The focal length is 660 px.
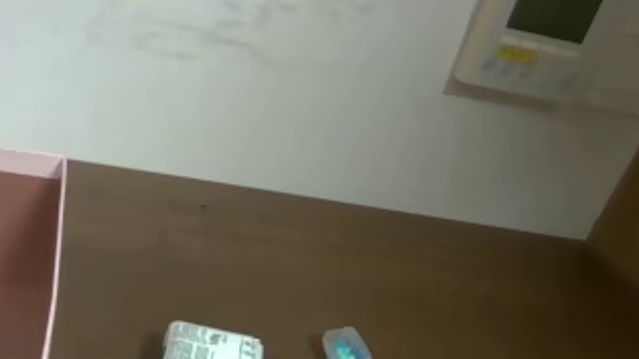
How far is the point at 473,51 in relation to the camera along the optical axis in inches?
25.37

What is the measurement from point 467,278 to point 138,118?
0.33 metres

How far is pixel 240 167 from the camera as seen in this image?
2.102 ft

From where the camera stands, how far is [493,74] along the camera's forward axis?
0.66 metres

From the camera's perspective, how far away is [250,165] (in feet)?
2.11

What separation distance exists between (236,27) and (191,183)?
0.482ft

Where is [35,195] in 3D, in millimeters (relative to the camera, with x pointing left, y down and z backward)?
(165, 9, -364)

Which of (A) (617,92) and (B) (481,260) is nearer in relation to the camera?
(B) (481,260)

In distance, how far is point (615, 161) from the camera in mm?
744

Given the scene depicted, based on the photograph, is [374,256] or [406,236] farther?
[406,236]

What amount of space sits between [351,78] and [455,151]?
137mm

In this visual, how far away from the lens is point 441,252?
0.64 m

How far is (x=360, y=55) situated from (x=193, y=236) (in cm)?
22.9

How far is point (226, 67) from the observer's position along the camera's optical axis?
597mm

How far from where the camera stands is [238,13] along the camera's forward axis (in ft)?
1.90

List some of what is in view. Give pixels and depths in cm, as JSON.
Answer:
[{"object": "wall thermostat", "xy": [556, 21], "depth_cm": 65.2}]

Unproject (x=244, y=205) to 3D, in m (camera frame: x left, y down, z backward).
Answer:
(0.071, 0.025, -0.609)
